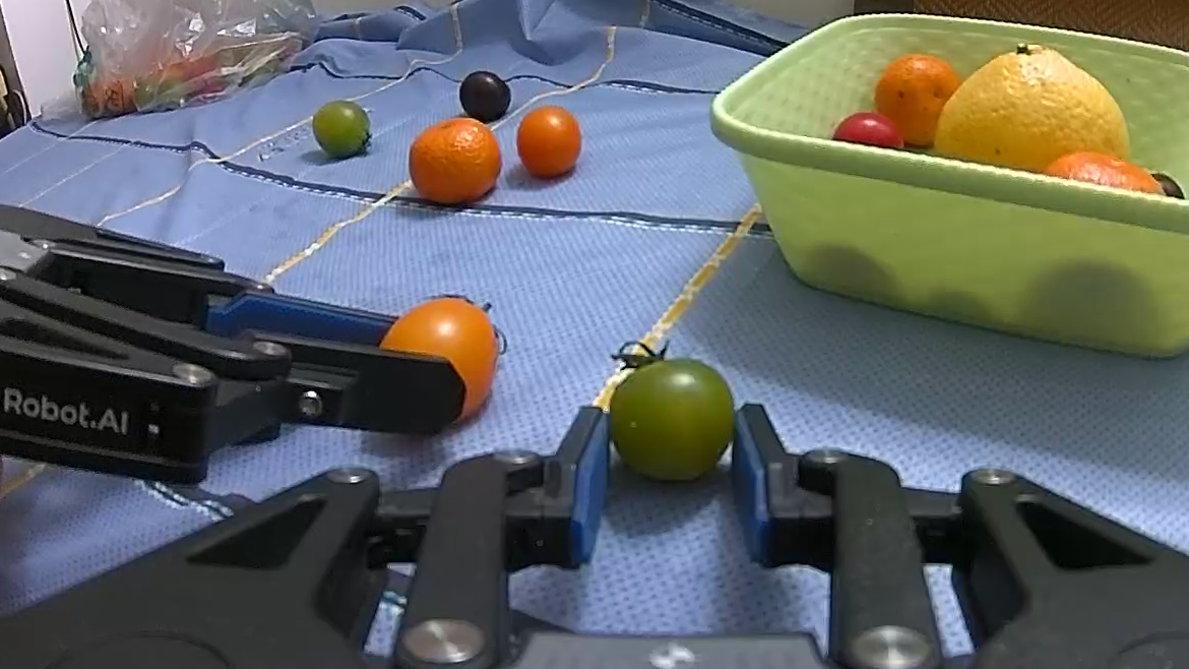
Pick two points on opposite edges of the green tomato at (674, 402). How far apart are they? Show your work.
Actual size ≈ 2.6 cm
Edge pixels: (644, 477), (692, 359)
Size in the image = sqrt((692 - 644)^2 + (477 - 359)^2) = 127 px
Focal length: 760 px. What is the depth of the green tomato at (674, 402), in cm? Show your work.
Distance from the camera = focal length * actual size / size in the image = 760 * 2.6 / 127 = 15.6 cm
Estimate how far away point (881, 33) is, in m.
0.322
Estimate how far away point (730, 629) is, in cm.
13.1
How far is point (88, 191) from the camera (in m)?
0.382
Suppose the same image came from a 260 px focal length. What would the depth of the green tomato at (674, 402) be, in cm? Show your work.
Distance from the camera = focal length * actual size / size in the image = 260 * 2.6 / 127 = 5.3 cm
